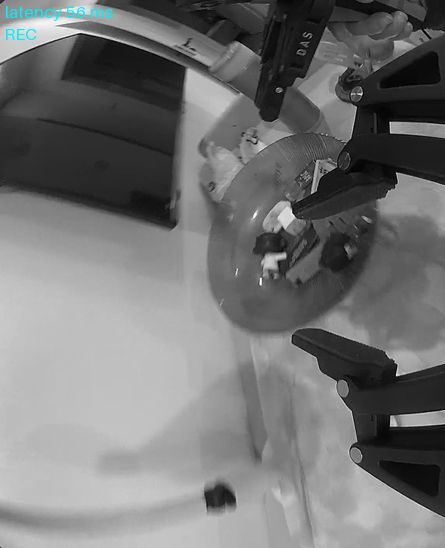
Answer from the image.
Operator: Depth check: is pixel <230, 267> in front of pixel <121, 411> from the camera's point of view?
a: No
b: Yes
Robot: a: No
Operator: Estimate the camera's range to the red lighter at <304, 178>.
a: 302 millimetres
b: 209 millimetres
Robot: a: 302 millimetres
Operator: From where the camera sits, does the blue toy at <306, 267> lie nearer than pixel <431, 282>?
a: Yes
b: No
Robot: b: No
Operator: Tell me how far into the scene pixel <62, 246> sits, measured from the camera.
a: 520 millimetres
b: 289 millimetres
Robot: b: 289 millimetres
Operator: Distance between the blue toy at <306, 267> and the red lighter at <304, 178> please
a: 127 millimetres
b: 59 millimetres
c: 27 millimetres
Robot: a: 127 millimetres
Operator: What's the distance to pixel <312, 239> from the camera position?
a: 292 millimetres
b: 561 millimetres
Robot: a: 292 millimetres
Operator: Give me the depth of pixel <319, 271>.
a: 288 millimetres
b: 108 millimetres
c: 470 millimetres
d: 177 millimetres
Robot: a: 288 millimetres
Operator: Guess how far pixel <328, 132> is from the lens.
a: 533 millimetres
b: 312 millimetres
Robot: b: 312 millimetres
